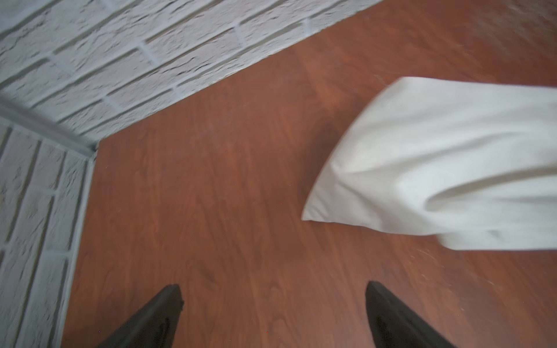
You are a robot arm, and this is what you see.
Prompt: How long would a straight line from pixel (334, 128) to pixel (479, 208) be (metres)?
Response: 0.198 m

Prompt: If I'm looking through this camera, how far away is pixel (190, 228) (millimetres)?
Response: 320 mm

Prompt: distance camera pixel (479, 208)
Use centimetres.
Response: 14.5 cm

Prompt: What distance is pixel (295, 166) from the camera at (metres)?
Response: 0.306 m

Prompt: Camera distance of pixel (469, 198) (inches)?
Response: 5.8 in

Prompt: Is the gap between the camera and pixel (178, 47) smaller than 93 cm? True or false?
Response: true

